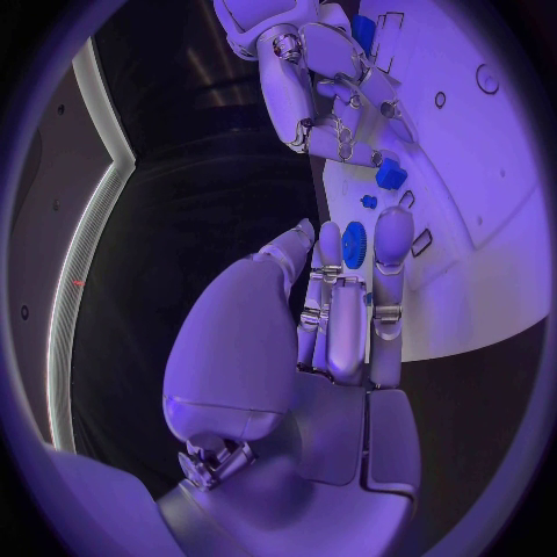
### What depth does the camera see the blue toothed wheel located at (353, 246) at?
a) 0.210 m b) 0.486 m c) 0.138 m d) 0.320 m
a)

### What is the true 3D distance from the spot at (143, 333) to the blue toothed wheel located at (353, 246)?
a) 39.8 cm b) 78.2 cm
b)

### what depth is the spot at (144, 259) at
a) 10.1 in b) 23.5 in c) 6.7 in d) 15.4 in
b)

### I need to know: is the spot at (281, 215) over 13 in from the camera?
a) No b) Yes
b)

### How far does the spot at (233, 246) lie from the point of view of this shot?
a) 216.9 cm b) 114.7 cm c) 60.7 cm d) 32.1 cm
c)

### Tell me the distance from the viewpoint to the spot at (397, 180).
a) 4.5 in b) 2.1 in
a)

